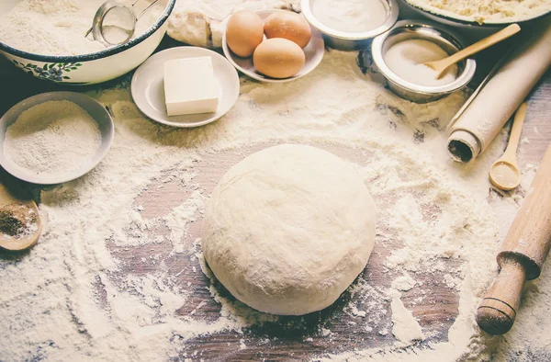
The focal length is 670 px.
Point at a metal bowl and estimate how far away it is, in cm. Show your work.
Pixel: (427, 35)
Opposite edges: (373, 39), (470, 79)
Span in the image = sqrt((470 - 373)^2 + (79 - 39)^2) = 105 px
Real span: about 11.7 cm
Depth = focal length * real span / span in the image = 670 * 11.7 / 105 = 74.7 cm
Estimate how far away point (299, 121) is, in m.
0.72
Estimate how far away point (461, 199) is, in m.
0.68
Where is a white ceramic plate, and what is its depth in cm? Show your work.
Pixel: (155, 86)
Opposite edges: (130, 89), (239, 84)
Span in the image = sqrt((239 - 130)^2 + (89 - 84)^2) = 109 px
Real span: about 11.8 cm
Depth = focal length * real span / span in the image = 670 * 11.8 / 109 = 72.5 cm
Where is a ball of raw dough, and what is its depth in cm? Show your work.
Pixel: (288, 229)
Opposite edges: (220, 282), (358, 177)
Span in the image = sqrt((358 - 220)^2 + (282 - 177)^2) = 173 px
Real span: about 15.5 cm
Depth = focal length * real span / span in the image = 670 * 15.5 / 173 = 60.0 cm
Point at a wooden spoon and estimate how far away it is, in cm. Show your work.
Pixel: (472, 50)
Opposite edges: (432, 69), (520, 27)
Span in the image = sqrt((520 - 432)^2 + (69 - 27)^2) = 98 px
Real span: about 10.5 cm
Depth = focal length * real span / span in the image = 670 * 10.5 / 98 = 71.8 cm
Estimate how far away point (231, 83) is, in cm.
73.8
